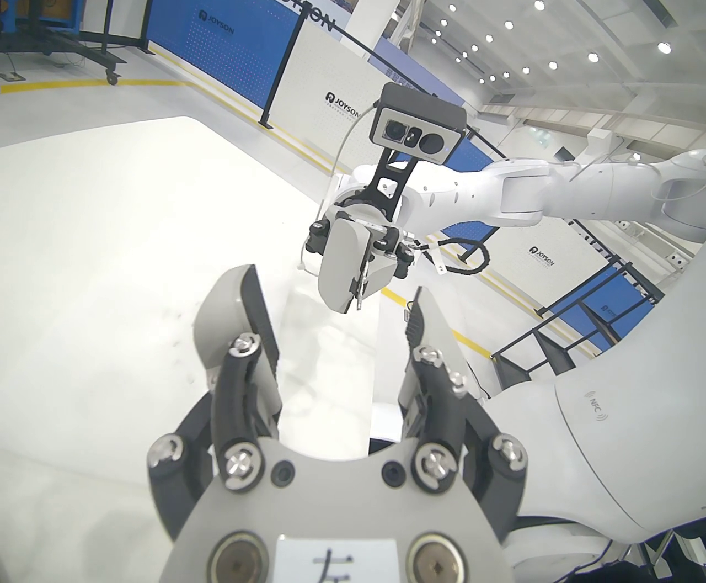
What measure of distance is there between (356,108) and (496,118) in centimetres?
504.0

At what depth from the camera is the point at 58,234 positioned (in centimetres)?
26.8

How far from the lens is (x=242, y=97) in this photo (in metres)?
2.81

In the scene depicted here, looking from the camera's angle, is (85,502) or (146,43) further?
(146,43)

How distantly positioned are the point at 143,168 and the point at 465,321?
99.13 inches

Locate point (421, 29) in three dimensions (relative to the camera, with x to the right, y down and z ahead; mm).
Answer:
(1726, -5823, 5469)

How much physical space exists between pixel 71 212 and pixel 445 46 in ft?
26.04

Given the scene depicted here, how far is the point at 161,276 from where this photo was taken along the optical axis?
1.027ft

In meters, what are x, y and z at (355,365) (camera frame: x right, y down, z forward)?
(0.019, 0.114, 0.410)

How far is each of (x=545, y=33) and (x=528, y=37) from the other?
0.40 metres

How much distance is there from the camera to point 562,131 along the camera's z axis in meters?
4.76

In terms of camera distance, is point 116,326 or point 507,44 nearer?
point 116,326

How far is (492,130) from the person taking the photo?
586.4 centimetres

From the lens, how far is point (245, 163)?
1.995 feet

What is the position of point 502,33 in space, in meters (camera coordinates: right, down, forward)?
(2.889, -4.691, 4.364)

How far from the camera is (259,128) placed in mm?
2776

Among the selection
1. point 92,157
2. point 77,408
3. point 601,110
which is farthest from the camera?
point 601,110

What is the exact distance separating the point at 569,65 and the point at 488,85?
207.8 cm

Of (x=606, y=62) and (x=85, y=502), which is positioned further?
(x=606, y=62)

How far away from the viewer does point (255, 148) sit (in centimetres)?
240.8

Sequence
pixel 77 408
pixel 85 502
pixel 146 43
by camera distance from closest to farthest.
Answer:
pixel 85 502, pixel 77 408, pixel 146 43

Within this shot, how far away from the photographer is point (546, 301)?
3.59 m

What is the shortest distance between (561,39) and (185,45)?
5336 mm
